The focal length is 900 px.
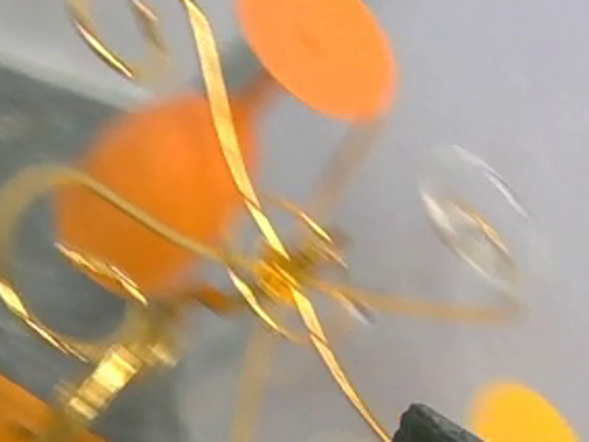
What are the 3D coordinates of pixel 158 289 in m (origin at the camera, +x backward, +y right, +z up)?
(-0.417, -0.064, -0.033)

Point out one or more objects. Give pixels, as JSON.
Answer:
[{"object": "orange wine glass", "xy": [160, 204]}]

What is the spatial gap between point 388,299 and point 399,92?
146mm

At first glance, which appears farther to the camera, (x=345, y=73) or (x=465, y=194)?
(x=465, y=194)

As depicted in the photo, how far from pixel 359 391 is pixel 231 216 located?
230 mm

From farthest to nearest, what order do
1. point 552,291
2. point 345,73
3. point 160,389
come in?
point 160,389, point 552,291, point 345,73

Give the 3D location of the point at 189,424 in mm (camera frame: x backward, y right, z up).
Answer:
(-662, -79, -154)

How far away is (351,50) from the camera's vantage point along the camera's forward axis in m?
0.37

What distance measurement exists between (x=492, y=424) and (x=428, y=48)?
347 millimetres

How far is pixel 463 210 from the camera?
0.56m

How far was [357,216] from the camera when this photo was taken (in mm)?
638

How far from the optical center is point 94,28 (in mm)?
715

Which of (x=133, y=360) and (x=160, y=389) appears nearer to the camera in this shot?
(x=133, y=360)

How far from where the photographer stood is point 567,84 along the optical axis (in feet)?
1.75

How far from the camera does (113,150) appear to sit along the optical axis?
1.343 feet

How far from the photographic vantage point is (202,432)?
2.157ft

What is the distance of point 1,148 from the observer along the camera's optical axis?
668mm

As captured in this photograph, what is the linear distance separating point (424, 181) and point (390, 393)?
13.8 cm
